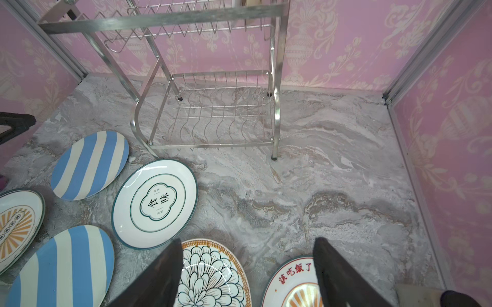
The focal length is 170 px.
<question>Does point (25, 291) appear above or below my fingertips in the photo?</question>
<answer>below</answer>
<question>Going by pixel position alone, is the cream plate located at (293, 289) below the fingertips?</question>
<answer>yes</answer>
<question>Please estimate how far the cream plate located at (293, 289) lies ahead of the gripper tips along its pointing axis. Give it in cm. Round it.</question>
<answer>about 12cm</answer>
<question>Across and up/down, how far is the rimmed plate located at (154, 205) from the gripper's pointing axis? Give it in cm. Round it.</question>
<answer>left by 22cm and down by 21cm</answer>
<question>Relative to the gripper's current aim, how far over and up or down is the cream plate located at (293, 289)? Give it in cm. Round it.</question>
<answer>right by 9cm and down by 28cm</answer>
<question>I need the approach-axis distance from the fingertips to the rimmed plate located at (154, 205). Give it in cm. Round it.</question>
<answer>about 26cm</answer>
